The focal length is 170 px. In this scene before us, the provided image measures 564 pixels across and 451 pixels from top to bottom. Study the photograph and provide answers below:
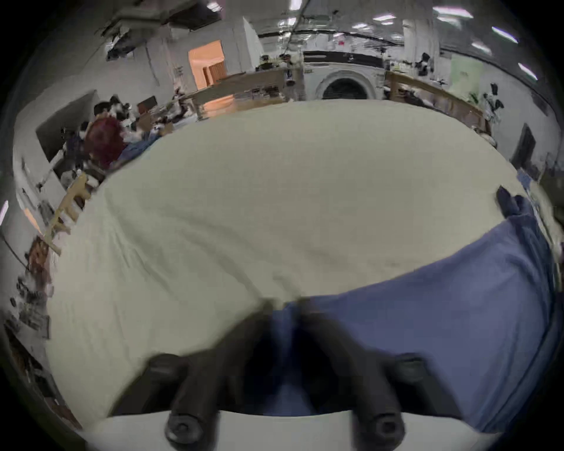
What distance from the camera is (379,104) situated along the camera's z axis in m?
0.531

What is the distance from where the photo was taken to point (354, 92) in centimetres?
87.1

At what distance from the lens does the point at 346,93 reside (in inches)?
34.94

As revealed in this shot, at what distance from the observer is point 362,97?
892 millimetres
